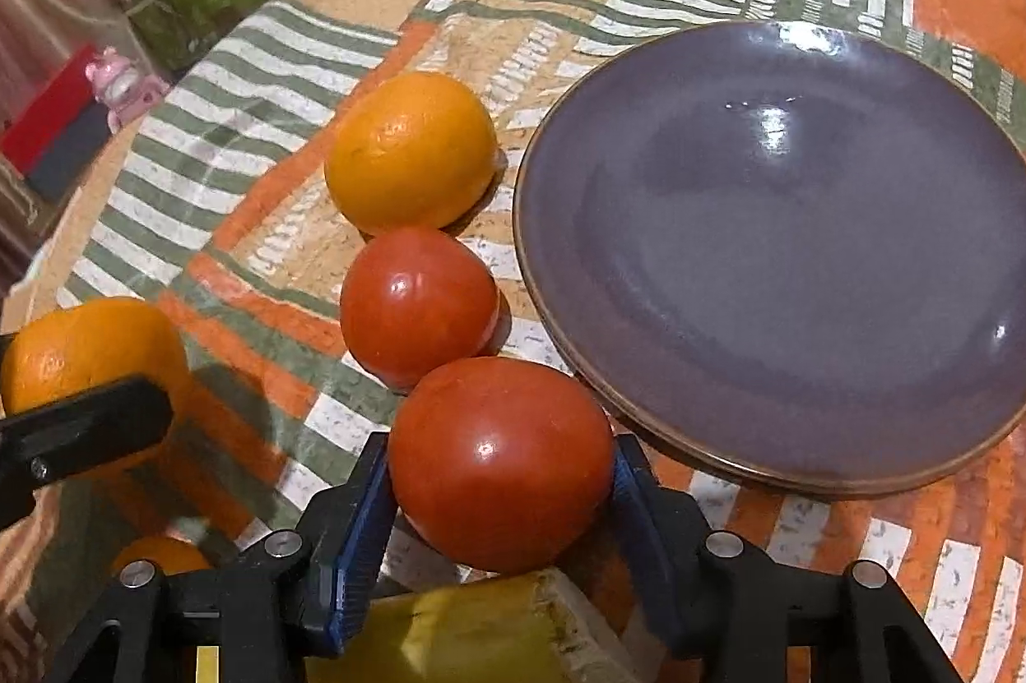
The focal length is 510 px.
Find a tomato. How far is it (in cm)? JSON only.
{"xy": [502, 449], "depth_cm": 9.0}
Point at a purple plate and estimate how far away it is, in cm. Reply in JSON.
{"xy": [785, 245], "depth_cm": 13.8}
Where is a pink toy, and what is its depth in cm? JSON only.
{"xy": [123, 89], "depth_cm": 60.1}
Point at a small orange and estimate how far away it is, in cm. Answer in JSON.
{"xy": [415, 149], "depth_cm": 15.9}
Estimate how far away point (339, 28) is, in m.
0.278
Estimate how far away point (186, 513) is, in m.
0.142
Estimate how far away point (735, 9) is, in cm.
23.1
